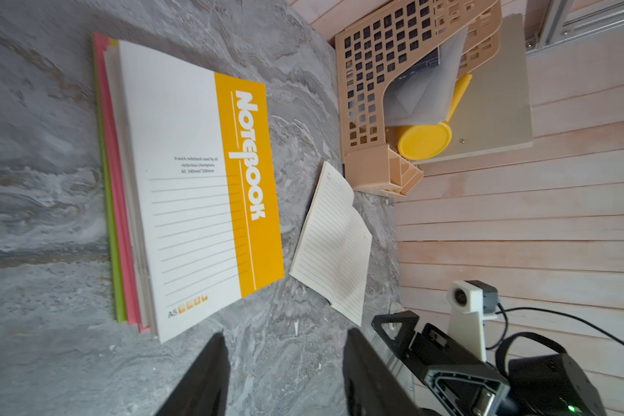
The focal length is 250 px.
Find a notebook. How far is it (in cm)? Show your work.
Pixel: (186, 119)
Endpoints: (110, 190), (273, 172)
Apparent span = sqrt((273 - 110)^2 + (190 - 172)^2) = 164 px
Real span: about 14.6 cm
Distance = focal length * real span / apparent span = 250 * 14.6 / 164 = 22.3 cm
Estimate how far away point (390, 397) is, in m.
0.062
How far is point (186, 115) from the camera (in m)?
0.204
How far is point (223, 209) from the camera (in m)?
0.228
